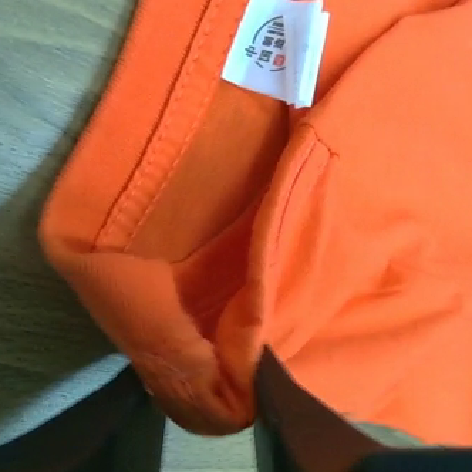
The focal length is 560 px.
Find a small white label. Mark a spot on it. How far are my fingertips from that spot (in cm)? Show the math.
Where the fingertips would meet: pixel (208, 344), depth ≈ 14.9 cm
Small white label: pixel (277, 44), depth ≈ 14.8 cm
Ahead = object depth − fingertip depth = 14.8 − 14.9 = -0.1 cm
Right of the fingertips ≈ 1.9 cm
Down from the fingertips ≈ -8.0 cm
Distance = √(ahead² + right² + down²) = √((-0.1)² + 1.9² + (-8.0)²) = 8.2 cm
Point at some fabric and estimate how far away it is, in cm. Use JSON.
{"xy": [445, 240], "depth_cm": 23.0}
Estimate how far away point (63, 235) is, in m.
0.13
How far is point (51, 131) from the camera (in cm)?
12.6
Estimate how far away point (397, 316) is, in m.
0.21
